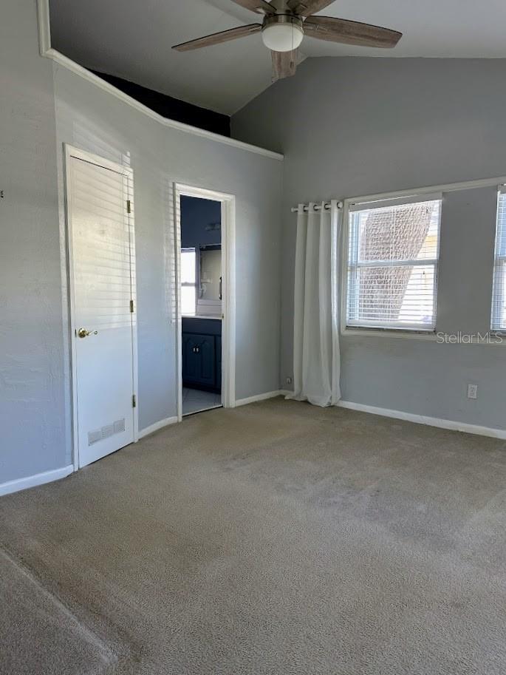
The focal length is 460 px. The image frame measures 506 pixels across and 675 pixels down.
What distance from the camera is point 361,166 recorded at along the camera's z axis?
4.54m

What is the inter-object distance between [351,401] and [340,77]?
10.8 feet

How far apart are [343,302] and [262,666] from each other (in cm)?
366

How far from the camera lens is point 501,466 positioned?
329 cm

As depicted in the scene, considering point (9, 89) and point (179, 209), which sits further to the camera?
point (179, 209)

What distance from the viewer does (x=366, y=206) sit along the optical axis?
178 inches

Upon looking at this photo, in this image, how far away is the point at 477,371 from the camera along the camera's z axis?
3.97 meters

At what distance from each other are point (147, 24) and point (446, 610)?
15.0 feet

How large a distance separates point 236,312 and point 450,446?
2392 mm

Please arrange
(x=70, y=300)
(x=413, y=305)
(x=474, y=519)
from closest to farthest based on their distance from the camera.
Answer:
(x=474, y=519), (x=70, y=300), (x=413, y=305)

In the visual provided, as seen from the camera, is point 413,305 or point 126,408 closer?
point 126,408

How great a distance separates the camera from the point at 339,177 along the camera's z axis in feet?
15.4

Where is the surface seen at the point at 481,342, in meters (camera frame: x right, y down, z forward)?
(1.95, 0.04, 3.92)

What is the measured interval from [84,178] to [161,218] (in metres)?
0.93

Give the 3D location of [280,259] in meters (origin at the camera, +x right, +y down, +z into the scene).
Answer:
(0.31, -0.89, 5.27)

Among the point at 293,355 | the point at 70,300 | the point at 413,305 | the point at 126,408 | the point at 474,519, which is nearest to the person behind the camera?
the point at 474,519

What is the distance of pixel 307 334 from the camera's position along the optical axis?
495 centimetres

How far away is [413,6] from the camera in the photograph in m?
3.16

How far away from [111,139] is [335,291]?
251cm

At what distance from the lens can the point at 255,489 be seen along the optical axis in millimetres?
2893

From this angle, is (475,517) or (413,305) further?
(413,305)

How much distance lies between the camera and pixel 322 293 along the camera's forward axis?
4.77 metres

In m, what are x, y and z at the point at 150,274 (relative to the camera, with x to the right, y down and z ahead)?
(-0.87, -0.53, 3.89)
